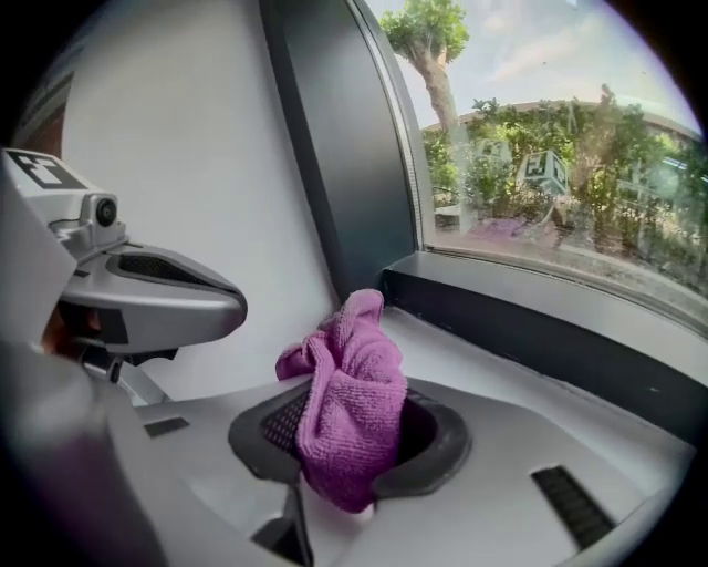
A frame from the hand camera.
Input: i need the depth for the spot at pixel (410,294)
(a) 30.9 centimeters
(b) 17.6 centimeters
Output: (b) 17.6 centimeters
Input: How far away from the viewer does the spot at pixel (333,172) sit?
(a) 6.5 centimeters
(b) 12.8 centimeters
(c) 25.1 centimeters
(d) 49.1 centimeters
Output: (b) 12.8 centimeters
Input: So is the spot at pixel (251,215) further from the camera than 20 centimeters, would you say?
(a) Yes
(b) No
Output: (b) No
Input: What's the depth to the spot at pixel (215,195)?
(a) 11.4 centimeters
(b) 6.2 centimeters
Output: (a) 11.4 centimeters
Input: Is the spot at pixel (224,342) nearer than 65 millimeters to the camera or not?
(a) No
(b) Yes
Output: (a) No
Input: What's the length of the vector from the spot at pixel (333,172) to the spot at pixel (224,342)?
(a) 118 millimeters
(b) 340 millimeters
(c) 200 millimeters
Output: (c) 200 millimeters
